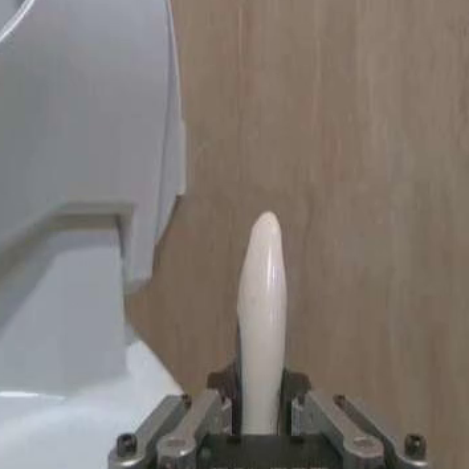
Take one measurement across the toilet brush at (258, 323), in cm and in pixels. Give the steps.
Physical size ~ 2.1 cm
Opposite edges: (237, 323), (286, 323)
Size in pixels = 286 - 237 = 49 px
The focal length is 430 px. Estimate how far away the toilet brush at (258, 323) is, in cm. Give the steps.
Depth = focal length * physical size / size in pixels = 430 * 2.1 / 49 = 18.4 cm
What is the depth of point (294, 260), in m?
0.484
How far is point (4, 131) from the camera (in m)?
0.220
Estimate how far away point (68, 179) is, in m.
0.255
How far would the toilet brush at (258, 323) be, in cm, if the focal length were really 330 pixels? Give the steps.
Depth = focal length * physical size / size in pixels = 330 * 2.1 / 49 = 14.1 cm
